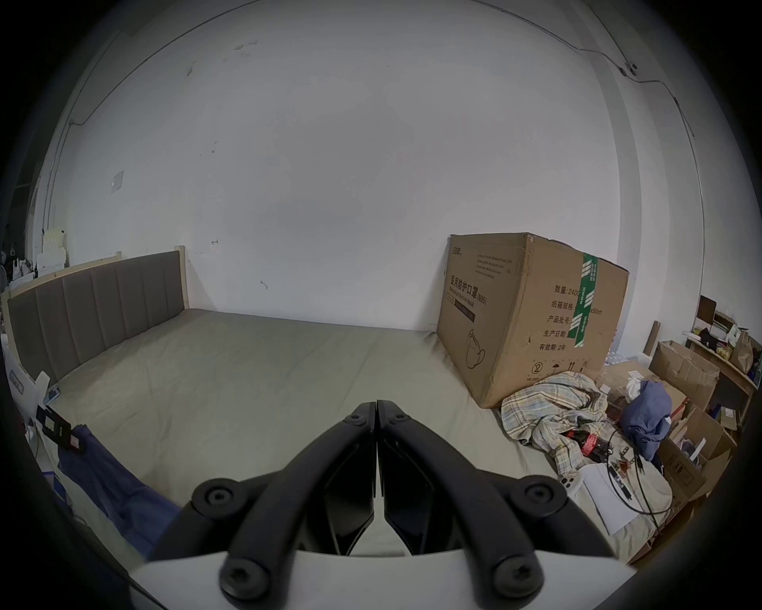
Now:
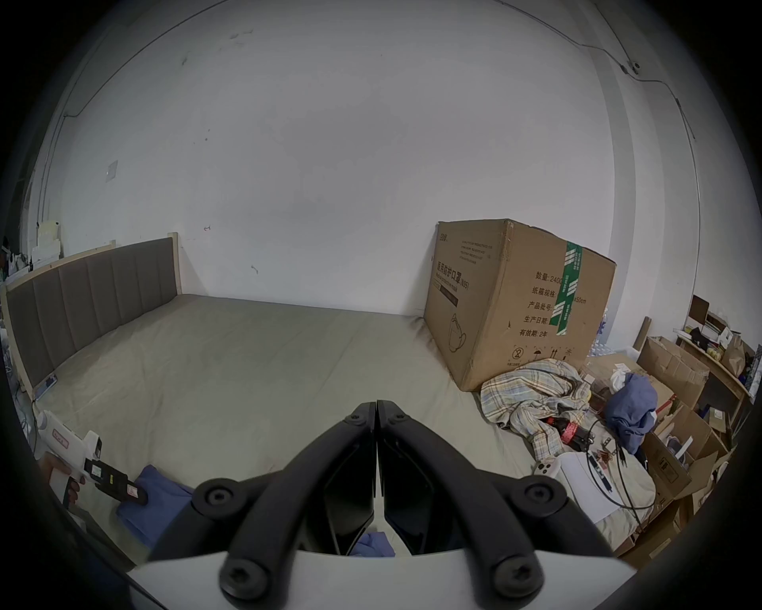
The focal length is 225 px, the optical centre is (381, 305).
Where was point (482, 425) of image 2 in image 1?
[503, 441]
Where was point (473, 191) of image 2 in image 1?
[484, 203]
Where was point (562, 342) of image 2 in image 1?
[579, 354]
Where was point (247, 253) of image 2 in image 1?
[256, 268]
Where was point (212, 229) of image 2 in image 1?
[220, 243]
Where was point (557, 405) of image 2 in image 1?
[577, 418]
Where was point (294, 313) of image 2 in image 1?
[305, 329]
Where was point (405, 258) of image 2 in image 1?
[417, 272]
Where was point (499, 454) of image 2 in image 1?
[522, 469]
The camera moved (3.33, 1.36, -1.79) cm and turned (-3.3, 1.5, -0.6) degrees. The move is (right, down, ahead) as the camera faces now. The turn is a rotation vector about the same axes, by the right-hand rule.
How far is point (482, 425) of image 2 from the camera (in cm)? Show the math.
Same point in image 1: (503, 441)
Lens distortion: too large to triangulate
Depth by eye ≈ 47.9 cm
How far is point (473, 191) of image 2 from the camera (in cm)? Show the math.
Same point in image 1: (484, 203)
Lens distortion: too large to triangulate
Depth by eye ≈ 98.4 cm
